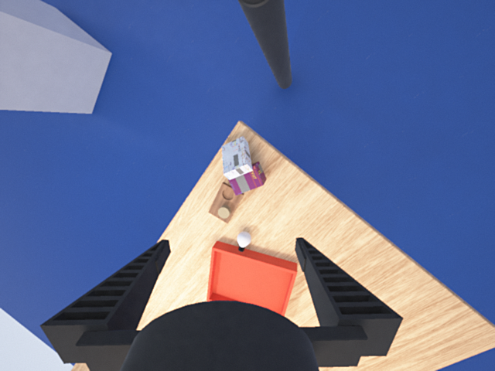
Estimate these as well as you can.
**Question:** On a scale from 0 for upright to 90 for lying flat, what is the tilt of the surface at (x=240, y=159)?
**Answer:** 44 degrees

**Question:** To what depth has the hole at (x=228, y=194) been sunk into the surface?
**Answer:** 0.6 cm

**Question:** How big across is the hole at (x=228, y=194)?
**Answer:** 3.1 cm

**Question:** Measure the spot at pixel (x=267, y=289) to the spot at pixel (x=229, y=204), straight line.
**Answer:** 28.0 cm

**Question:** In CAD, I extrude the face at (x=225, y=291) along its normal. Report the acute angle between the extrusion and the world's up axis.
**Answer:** 1 degree

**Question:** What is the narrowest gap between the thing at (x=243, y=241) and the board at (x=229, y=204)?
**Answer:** 4.1 cm

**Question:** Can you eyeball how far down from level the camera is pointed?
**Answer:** 68 degrees

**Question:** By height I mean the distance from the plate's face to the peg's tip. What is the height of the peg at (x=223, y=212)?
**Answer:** 1.6 cm

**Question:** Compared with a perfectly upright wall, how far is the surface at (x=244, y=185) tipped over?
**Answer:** 90 degrees

